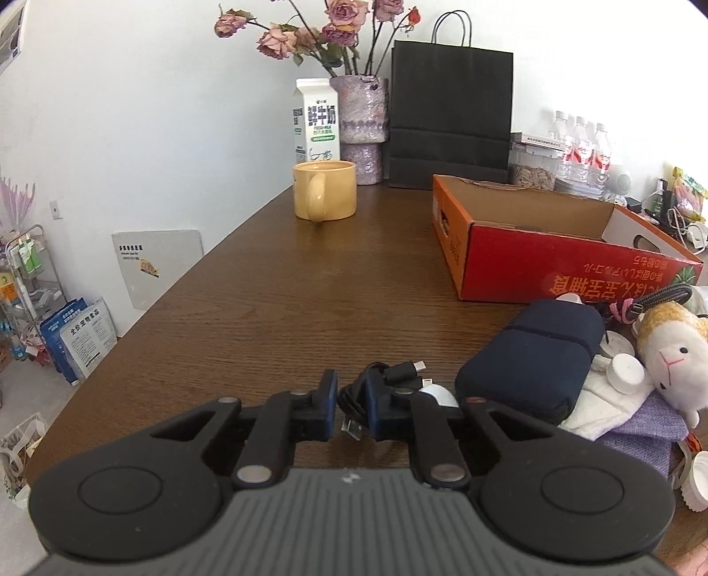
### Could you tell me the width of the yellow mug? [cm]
9.1 centimetres

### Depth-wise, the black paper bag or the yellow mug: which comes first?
the yellow mug

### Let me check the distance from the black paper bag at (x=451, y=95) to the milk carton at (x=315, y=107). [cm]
26.9 centimetres

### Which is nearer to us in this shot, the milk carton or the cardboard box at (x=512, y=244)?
the cardboard box

